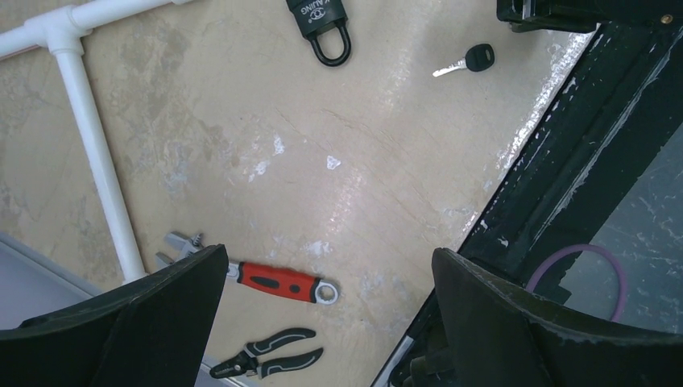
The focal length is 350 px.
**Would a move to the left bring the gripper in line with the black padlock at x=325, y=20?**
Yes

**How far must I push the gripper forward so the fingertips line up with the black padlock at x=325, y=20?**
Still 29.8 centimeters.

